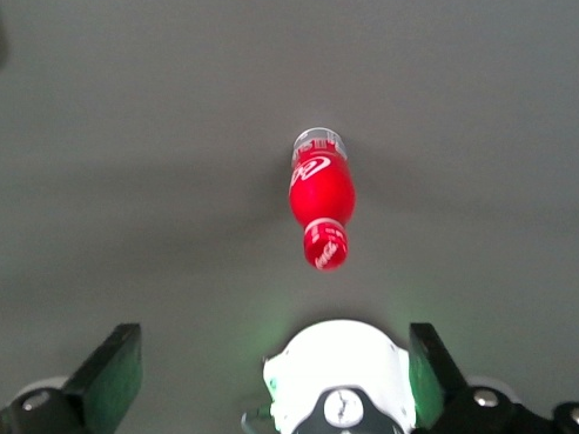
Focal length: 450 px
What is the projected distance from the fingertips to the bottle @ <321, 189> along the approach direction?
Around 191 mm to go.
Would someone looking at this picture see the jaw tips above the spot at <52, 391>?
Yes.
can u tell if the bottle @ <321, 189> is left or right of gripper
Hmm, right.
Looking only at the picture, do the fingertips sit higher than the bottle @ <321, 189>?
No.
